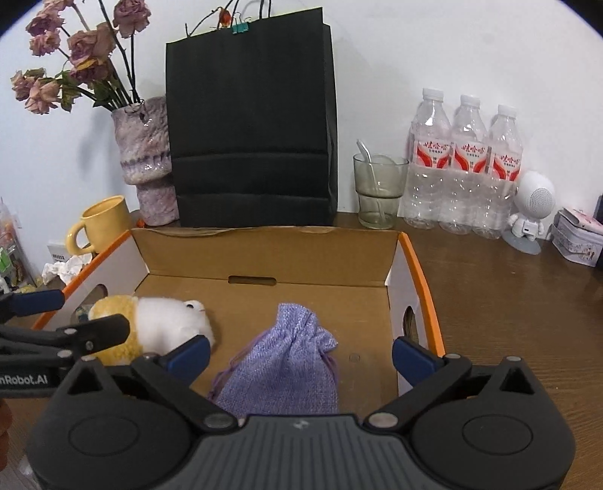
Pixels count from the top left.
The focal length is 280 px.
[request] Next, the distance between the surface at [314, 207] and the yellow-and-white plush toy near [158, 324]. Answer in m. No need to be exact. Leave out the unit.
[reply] 0.26
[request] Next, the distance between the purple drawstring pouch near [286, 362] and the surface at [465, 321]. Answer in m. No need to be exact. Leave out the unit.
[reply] 0.19
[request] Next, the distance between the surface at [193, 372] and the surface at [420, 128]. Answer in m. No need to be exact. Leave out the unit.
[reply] 0.41
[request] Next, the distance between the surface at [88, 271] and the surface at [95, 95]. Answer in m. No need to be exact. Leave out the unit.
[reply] 0.35
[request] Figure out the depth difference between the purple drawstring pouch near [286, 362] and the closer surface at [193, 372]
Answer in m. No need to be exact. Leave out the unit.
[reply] 0.09
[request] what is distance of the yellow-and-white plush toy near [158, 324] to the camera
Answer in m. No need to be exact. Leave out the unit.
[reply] 0.21
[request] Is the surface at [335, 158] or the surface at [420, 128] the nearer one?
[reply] surface at [420, 128]
